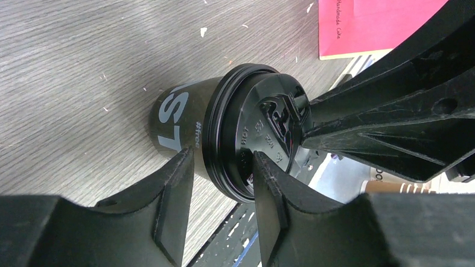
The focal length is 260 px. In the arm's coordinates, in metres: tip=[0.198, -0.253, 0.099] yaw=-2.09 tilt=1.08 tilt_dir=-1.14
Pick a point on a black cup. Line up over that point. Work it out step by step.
Black cup: pixel (236, 114)
Spot straight below the gripper: (221, 155)
Offset right in the picture ≈ -0.001 m
Offset up in the picture ≈ 0.022 m
Picture right, in the arm's axes = (cos(yaw), sin(yaw)) = (cos(-2.09), sin(-2.09)) = (-0.496, -0.868)
Picture up, in the arm's axes = (-sin(yaw), cos(yaw)) = (0.868, -0.496)
Move = offset right × picture right + offset up × picture up = -0.001 × (-0.496, -0.868) + 0.022 × (0.868, -0.496) = (0.020, -0.010) m
Goal = tip + move = (0.198, -0.253) + (0.020, -0.010) = (0.218, -0.263) m
Distance to move = √(0.020² + (-0.010)²) = 0.022 m
Lined up to begin with (within 0.02 m)? 0.022 ≥ 0.02, so no
